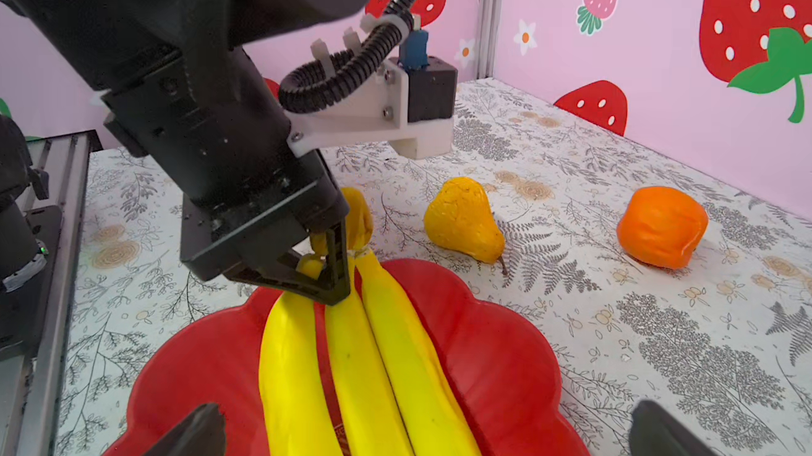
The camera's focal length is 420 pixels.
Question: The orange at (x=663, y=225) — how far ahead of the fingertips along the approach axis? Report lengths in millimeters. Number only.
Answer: 259

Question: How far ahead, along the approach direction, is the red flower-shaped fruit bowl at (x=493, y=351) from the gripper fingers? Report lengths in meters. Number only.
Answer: 0.144

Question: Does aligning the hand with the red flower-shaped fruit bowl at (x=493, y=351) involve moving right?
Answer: yes

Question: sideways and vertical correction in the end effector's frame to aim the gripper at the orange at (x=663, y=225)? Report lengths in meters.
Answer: 0.218 right, 0.110 down

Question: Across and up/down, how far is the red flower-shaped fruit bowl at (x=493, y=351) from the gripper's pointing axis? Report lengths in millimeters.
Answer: 48 right, 133 down

